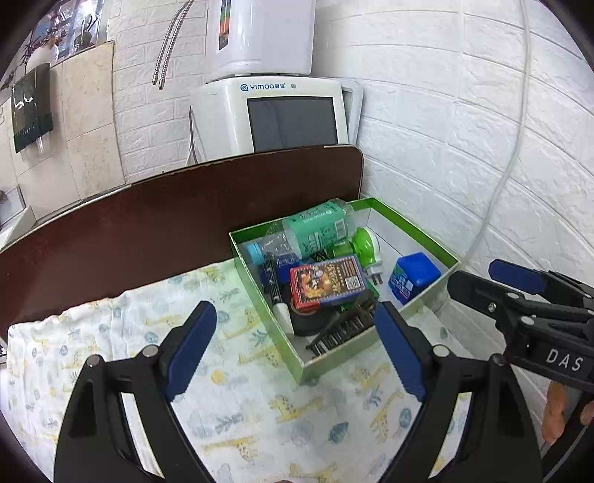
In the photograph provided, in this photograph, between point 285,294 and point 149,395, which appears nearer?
point 149,395

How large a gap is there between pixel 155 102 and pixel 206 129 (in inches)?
13.03

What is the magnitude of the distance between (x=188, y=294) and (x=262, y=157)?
0.693 ft

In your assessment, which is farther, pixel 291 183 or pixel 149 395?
pixel 291 183

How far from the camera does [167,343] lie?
0.232ft

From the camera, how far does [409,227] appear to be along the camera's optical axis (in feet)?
1.134

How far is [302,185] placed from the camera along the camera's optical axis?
1.079 feet

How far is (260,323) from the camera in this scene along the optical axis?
0.268m

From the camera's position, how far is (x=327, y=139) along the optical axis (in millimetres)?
359

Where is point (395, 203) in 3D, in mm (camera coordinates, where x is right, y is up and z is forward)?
(169, 70, 369)

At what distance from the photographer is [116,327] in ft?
0.740

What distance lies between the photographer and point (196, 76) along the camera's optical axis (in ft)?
1.707

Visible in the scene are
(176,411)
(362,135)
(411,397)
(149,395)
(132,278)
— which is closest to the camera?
(149,395)

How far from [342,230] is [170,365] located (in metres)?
0.269

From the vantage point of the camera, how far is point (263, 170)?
283 millimetres

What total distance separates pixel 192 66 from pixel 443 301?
884mm

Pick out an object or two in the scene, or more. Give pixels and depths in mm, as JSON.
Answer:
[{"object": "bottle", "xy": [315, 230], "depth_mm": 288}, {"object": "green box", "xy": [417, 233], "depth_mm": 333}, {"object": "white machine", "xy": [274, 123], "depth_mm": 302}]

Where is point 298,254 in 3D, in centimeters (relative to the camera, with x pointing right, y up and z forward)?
(0.0, -1.4, 29.4)
